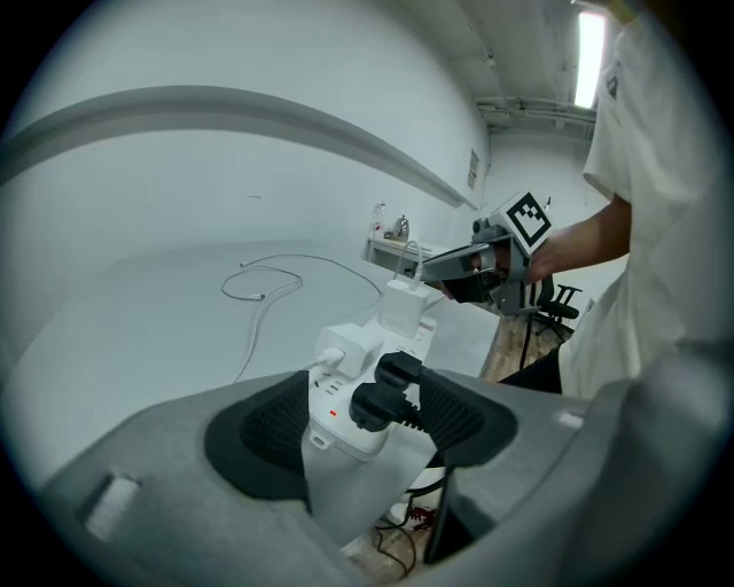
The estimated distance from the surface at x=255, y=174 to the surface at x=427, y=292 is 105 cm.
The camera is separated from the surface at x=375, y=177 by 124 cm.
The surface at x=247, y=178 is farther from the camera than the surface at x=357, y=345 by 57 cm.
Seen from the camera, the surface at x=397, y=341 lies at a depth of 21 cm.
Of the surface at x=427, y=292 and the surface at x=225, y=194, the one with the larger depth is the surface at x=225, y=194.
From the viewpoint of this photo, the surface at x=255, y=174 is 72 cm away.
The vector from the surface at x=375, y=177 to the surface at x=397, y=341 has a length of 141 cm.
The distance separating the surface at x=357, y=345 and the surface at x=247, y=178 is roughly 105 cm.
